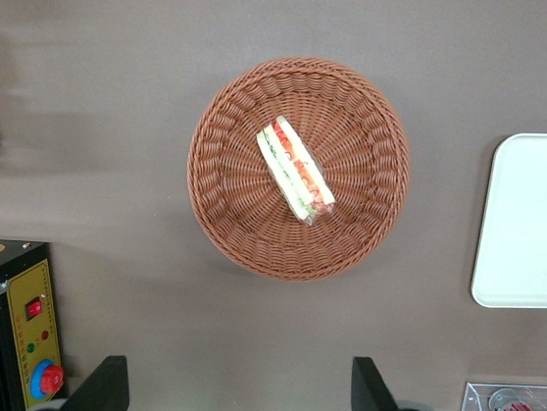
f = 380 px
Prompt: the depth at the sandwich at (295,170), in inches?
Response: 18.0 in.

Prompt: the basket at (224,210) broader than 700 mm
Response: no

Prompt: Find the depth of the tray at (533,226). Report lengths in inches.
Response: It's about 22.4 in away.

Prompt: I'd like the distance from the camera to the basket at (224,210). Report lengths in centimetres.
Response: Maybe 55.4 cm.

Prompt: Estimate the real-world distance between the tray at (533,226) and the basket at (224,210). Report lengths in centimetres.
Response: It's about 46.3 cm.

